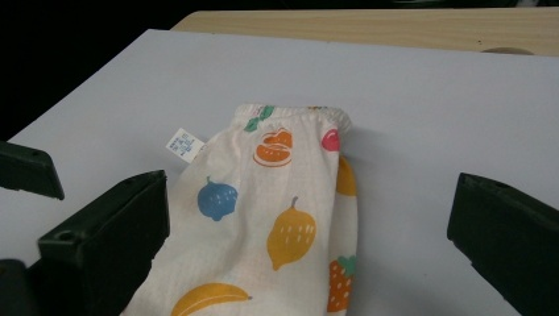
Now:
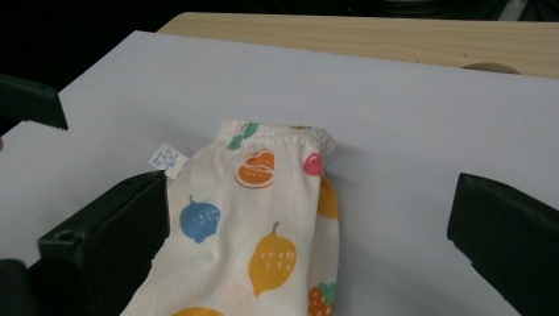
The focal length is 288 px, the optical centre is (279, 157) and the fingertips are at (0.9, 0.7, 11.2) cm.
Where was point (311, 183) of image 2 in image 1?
[330, 158]
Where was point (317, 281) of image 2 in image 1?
[336, 254]
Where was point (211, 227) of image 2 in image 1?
[228, 206]
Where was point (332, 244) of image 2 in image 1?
[351, 219]
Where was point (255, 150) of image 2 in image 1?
[272, 130]
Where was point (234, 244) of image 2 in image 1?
[251, 221]
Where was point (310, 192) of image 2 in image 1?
[329, 167]
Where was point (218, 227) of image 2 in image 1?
[235, 205]
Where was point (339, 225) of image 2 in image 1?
[357, 201]
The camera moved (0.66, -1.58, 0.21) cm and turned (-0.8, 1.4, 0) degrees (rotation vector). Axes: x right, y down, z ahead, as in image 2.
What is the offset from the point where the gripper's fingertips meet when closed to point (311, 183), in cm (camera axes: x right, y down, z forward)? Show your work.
Same point in image 1: (330, 158)
Lens distortion: small
Corrected for the turn = (330, 158) rotated by (0.8, -1.4, 0) degrees = (323, 154)
Shift in y = 154 - 183 = -29 px
Pixels from centre = 154 - 157 = -3 px
Depth = (focal length * move down - pixels from centre * move ahead) / shift = (288 * (-1.58) - (-3) * 0.21) / (-29) = (-455.04 - (-0.63)) / (-29) = -454.41 / (-29) = 15.7 cm
Right of the camera = (x - centre x) * depth / focal length = (311 - 279) * 15.7 / 288 = 1.7 cm
Down from the camera = (y - centre y) * depth / focal length = (183 - 157) * 15.7 / 288 = 1.4 cm
From the fingertips = (right, down, depth) - fingertips = (1.7, 1.4, 15.7) - (0.9, 0.7, 11.2) = (0.8, 0.7, 4.5) cm
Between the fingers? no
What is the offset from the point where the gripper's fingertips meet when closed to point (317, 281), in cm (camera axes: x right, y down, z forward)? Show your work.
Same point in image 1: (336, 254)
Lens distortion: small
Corrected for the turn = (336, 254) rotated by (0.8, -1.4, 0) degrees = (328, 249)
Shift in y = 249 - 281 = -32 px
Pixels from centre = 249 - 157 = 92 px
Depth = (focal length * move down - pixels from centre * move ahead) / shift = (288 * (-1.58) - 92 * 0.21) / (-32) = (-455.04 - 19.32) / (-32) = -474.36 / (-32) = 14.8 cm
Right of the camera = (x - centre x) * depth / focal length = (317 - 279) * 14.8 / 288 = 2.0 cm
Down from the camera = (y - centre y) * depth / focal length = (281 - 157) * 14.8 / 288 = 6.4 cm
From the fingertips = (right, down, depth) - fingertips = (2.0, 6.4, 14.8) - (0.9, 0.7, 11.2) = (1.1, 5.7, 3.6) cm
Between the fingers? no
